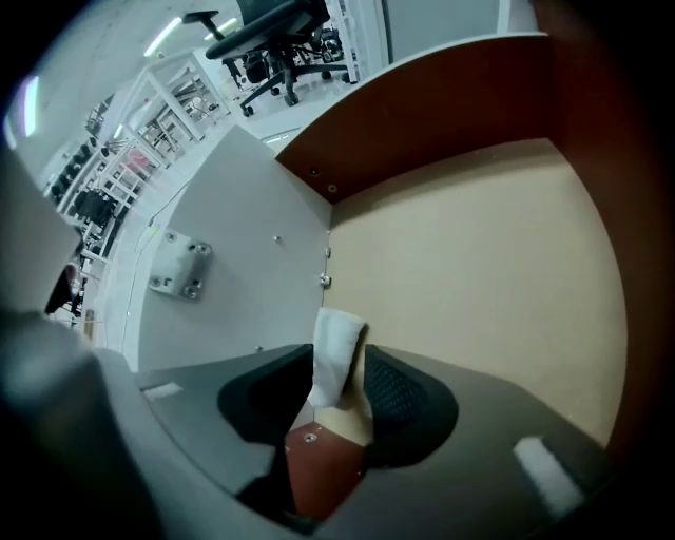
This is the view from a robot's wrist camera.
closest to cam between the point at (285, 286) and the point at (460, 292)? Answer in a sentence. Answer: I'd say the point at (460, 292).
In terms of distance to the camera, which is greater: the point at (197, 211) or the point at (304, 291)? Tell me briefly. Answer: The point at (304, 291).
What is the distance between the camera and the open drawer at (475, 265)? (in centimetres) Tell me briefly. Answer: 9.2 cm from the camera.
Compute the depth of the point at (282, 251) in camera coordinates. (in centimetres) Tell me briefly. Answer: Around 14.4 cm.
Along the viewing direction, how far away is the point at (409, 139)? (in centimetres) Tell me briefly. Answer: Approximately 11.5 cm.
